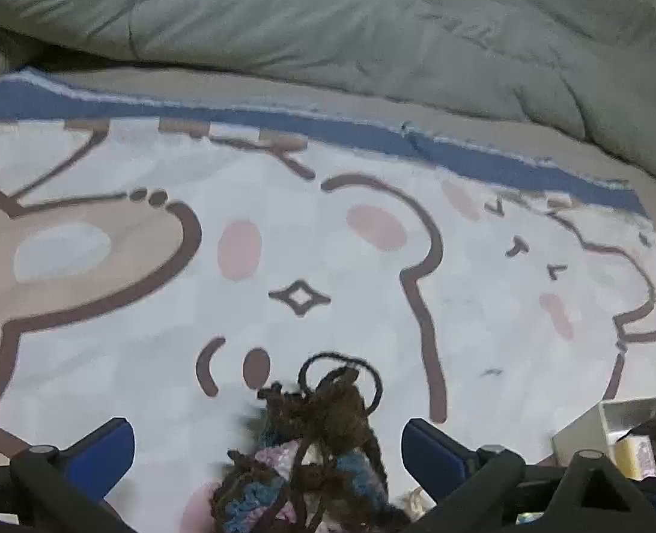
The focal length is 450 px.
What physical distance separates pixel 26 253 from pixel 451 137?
0.443 m

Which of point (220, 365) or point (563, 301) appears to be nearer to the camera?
point (220, 365)

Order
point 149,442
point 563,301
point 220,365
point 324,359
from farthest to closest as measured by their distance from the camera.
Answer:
point 563,301 → point 324,359 → point 220,365 → point 149,442

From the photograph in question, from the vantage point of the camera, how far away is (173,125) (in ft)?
1.076

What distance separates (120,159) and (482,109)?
0.478 metres

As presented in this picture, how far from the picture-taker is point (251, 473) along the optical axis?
15.2 centimetres

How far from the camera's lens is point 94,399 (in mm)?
194

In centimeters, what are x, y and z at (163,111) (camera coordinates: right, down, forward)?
(-13.5, -13.6, 35.0)

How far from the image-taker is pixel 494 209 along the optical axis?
396 mm

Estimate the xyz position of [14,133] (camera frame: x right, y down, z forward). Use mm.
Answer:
(-239, -114, 279)

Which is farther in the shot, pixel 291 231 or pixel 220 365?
pixel 291 231

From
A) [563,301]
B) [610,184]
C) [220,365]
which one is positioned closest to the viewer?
[220,365]

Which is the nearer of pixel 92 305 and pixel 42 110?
pixel 92 305

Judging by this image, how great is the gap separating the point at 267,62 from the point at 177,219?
28.4 centimetres

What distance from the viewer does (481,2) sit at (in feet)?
1.942

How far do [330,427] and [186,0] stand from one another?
46.2cm

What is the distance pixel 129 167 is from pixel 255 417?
0.655 feet

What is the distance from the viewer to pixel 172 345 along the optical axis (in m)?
0.224

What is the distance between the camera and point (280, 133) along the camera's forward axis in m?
0.362

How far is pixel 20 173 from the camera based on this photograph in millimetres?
270

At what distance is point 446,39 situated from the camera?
0.536 metres

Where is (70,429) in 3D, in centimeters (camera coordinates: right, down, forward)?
(-12.3, 7.7, 17.9)

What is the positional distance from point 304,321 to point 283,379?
40mm
